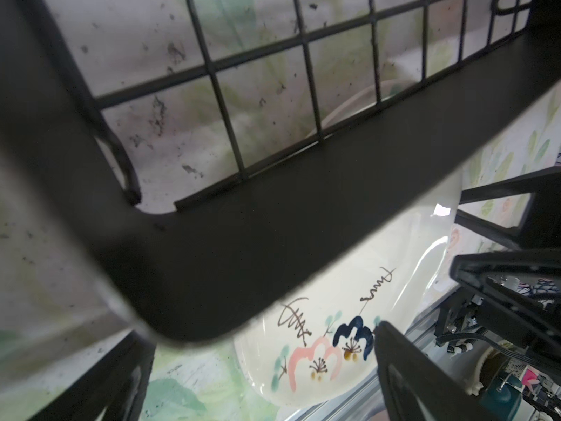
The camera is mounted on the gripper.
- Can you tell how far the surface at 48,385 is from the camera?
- about 8.8 centimetres
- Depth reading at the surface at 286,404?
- about 15.6 centimetres
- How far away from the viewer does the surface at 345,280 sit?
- about 17.1 centimetres
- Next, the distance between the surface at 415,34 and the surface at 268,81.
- about 10.7 centimetres
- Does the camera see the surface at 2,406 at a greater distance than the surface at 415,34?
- no
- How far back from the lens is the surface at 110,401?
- about 6.6 centimetres
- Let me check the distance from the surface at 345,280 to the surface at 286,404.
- about 8.3 centimetres
